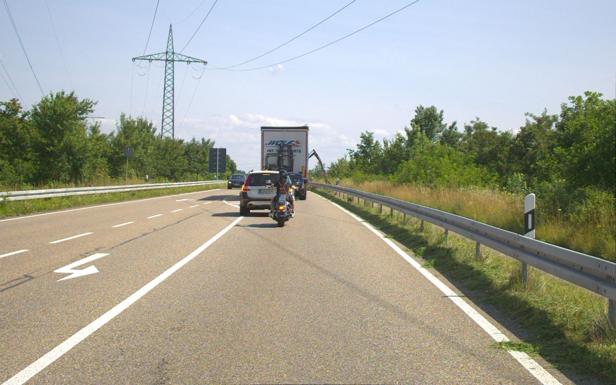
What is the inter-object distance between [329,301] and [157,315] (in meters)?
2.33

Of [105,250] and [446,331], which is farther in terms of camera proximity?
[105,250]

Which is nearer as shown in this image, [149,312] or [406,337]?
[406,337]

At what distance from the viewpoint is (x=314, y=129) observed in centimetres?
5973

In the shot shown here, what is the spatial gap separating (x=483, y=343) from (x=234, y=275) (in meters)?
6.69

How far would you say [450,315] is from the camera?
1177 centimetres

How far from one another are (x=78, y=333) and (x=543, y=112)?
63225mm

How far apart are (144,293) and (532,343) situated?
5.38 metres

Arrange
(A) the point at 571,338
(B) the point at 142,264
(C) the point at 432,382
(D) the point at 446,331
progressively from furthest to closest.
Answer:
1. (B) the point at 142,264
2. (D) the point at 446,331
3. (A) the point at 571,338
4. (C) the point at 432,382

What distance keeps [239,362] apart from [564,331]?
3.21 m

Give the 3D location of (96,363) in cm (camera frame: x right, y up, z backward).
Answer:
(-166, -138, -872)

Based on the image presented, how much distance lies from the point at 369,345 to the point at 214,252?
10607 millimetres

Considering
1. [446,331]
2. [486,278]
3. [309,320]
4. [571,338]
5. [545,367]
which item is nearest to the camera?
[545,367]

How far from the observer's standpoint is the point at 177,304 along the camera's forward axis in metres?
12.4

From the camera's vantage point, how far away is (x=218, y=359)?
888cm

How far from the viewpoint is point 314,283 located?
14.9 metres

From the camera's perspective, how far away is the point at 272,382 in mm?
7970

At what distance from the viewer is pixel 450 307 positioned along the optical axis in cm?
1240

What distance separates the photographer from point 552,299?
12.8m

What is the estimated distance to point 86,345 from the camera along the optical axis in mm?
9496

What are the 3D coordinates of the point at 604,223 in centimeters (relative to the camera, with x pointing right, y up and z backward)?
(675, -77, -2485)

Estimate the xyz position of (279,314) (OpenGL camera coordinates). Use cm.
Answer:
(-27, -133, -1168)
